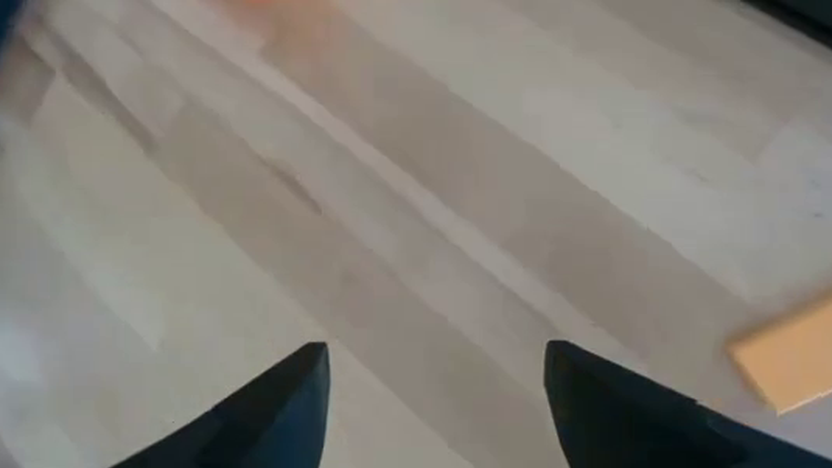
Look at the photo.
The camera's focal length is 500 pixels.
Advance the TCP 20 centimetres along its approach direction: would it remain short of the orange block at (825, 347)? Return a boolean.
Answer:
False
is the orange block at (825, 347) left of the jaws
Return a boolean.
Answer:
False
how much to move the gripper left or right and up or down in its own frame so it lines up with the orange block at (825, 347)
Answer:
Right: 16.6 centimetres; down: 4.3 centimetres
